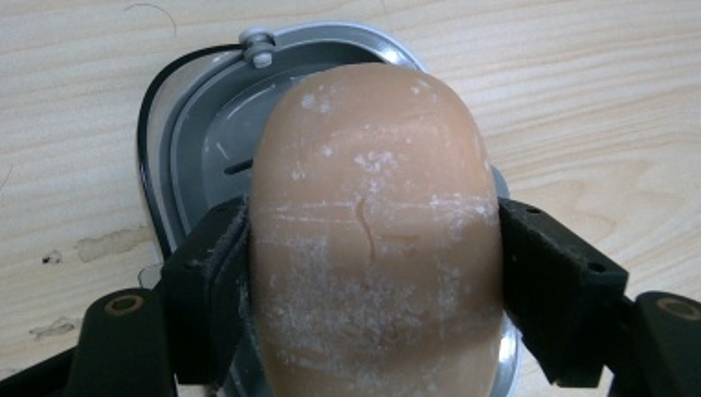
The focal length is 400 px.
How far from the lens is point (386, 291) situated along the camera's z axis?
0.071 meters

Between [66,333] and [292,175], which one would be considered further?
[66,333]

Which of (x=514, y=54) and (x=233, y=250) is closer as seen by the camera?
(x=233, y=250)

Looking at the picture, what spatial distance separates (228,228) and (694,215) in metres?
0.227

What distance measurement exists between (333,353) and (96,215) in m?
0.118

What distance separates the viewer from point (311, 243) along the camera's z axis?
71 mm

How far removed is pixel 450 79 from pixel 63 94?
15.8 centimetres

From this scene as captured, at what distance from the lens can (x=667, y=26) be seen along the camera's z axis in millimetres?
210

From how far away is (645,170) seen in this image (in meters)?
0.196

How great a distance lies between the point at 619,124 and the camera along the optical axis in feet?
0.644

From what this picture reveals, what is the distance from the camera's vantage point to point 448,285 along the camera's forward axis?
2.87 inches

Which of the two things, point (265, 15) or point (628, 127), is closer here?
point (265, 15)

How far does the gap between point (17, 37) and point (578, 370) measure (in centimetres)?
20.2

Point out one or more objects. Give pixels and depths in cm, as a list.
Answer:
- table [50,90]: 14.5 cm
- grey soap dish [197,136]: 13.9 cm

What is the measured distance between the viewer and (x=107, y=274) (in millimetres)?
142

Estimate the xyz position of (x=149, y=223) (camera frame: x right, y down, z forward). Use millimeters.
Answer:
(-76, 9, 147)

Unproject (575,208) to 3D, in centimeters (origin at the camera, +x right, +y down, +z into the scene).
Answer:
(10.3, 0.5, 18.5)

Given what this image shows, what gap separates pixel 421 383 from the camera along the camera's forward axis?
7.3 centimetres
